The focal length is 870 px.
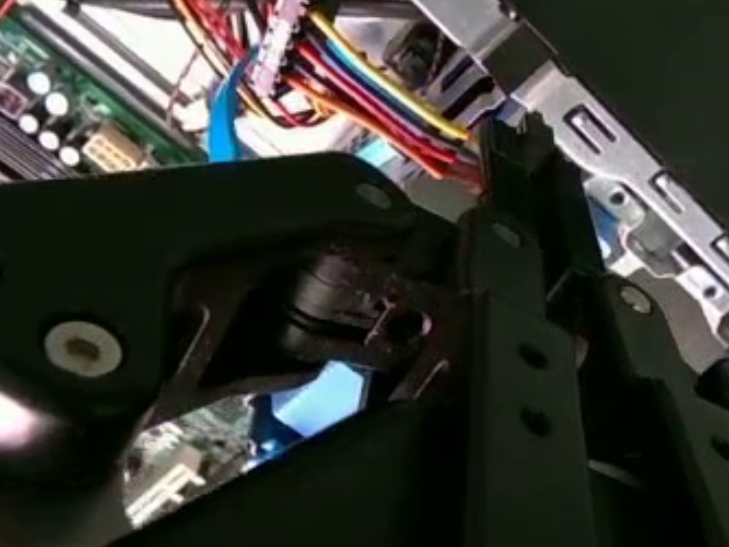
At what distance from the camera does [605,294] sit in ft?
0.399

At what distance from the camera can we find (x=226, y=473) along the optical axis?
0.435 meters

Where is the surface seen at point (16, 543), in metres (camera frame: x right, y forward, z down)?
(-0.027, 0.071, 0.021)

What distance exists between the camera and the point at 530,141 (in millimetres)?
157

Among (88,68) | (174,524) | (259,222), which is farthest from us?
(88,68)

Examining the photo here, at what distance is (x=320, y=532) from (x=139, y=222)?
0.037 meters

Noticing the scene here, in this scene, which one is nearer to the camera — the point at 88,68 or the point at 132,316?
the point at 132,316

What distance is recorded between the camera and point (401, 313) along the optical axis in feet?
0.373

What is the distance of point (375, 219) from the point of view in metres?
0.110

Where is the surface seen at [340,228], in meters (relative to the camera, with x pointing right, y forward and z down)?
(-0.003, 0.106, -0.005)

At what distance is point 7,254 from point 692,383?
84mm

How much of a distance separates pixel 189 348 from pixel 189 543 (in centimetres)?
3.3

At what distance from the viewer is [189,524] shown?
0.069 metres

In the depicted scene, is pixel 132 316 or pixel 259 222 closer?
pixel 132 316

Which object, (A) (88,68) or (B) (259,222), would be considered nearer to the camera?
(B) (259,222)

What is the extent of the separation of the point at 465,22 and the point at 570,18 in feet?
0.066

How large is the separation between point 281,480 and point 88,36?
0.974 ft

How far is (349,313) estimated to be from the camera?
112 mm

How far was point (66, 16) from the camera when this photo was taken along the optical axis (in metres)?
0.333

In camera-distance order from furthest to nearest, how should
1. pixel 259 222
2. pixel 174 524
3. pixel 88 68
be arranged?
pixel 88 68, pixel 259 222, pixel 174 524

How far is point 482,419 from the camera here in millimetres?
80

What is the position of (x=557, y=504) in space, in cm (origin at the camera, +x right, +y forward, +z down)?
(1.7, 7.4, 2.0)
